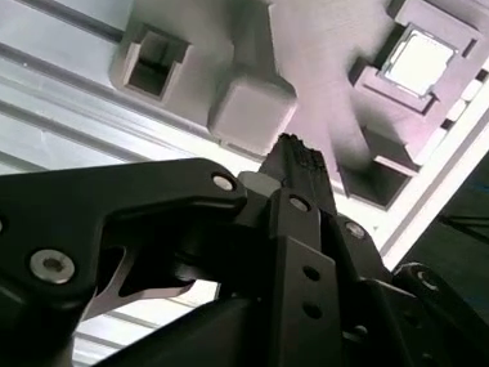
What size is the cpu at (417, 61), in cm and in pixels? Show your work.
True size ≈ 3.4 cm
Opposite edges: (402, 87), (432, 37)
Size in pixels = √((432 - 402)² + (87 - 37)²) = 58 px
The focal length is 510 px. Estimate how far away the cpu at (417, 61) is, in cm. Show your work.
Distance = focal length × true size / size in pixels = 510 × 3.4 / 58 = 29.9 cm
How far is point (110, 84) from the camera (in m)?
0.342
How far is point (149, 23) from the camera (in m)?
0.316
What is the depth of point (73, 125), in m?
0.358
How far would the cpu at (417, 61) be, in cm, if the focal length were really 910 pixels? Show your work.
Distance = focal length × true size / size in pixels = 910 × 3.4 / 58 = 53.3 cm
